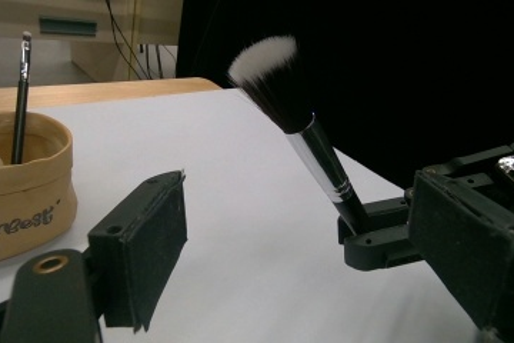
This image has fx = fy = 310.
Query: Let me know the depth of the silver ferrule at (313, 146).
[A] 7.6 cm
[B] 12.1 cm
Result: [B] 12.1 cm
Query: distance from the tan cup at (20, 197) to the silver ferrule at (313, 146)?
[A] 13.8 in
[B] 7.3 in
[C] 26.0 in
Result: [B] 7.3 in
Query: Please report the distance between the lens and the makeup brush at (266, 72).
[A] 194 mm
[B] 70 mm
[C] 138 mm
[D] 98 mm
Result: [D] 98 mm
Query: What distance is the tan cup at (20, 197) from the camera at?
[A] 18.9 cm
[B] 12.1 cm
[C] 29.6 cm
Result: [A] 18.9 cm
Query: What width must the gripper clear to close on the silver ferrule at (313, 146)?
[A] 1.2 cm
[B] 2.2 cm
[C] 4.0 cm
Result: [A] 1.2 cm
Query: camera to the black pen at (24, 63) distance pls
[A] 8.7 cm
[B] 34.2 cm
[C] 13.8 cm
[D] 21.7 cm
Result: [D] 21.7 cm
